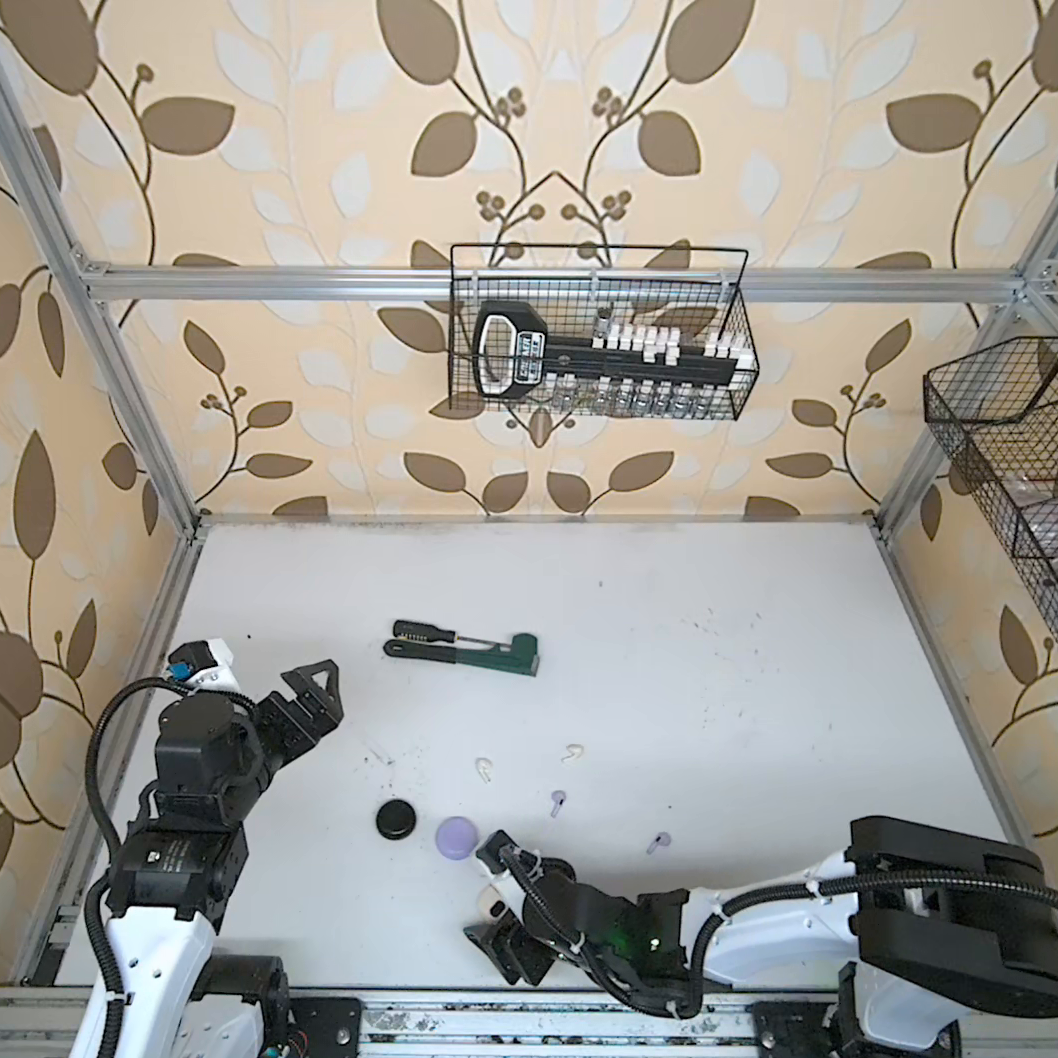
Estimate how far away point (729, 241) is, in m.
0.903
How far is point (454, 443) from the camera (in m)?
1.145
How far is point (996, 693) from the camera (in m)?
1.002
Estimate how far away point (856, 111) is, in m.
0.794
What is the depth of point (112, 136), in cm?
82.3
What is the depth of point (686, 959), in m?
0.589
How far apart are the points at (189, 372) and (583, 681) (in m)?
0.710
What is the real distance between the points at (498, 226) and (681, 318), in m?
0.261
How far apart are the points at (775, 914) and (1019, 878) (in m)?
0.153
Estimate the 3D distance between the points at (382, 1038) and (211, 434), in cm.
86.1
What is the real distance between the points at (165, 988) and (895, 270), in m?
1.074
